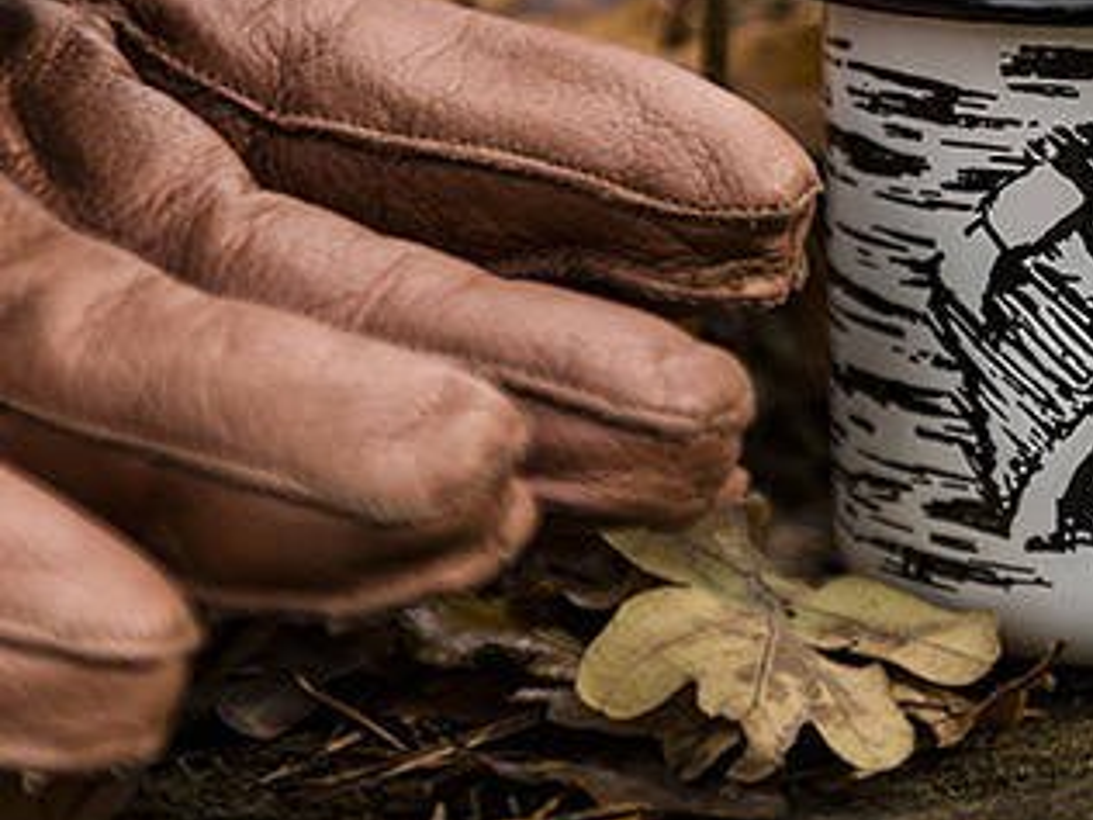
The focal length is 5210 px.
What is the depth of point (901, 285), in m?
0.57
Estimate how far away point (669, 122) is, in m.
0.54
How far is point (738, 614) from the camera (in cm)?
56.0
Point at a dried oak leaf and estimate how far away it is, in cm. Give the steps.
Position in the image: (773, 648)
Edges: (610, 621), (980, 676)
Apparent span = √((980 - 610)² + (676 - 621)²) = 374 px
Physical span ≈ 4.0 cm
Distance from the camera = focal length · physical span / apparent span = 5210 · 4.0 / 374 = 55.7 cm
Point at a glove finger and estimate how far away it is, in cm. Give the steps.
Position in the image: (382, 288)
Edges: (15, 88), (735, 468)
Apparent span = √((735 - 15)² + (468 - 88)²) = 814 px
Physical span ≈ 8.2 cm
Distance from the camera = focal length · physical span / apparent span = 5210 · 8.2 / 814 = 52.5 cm
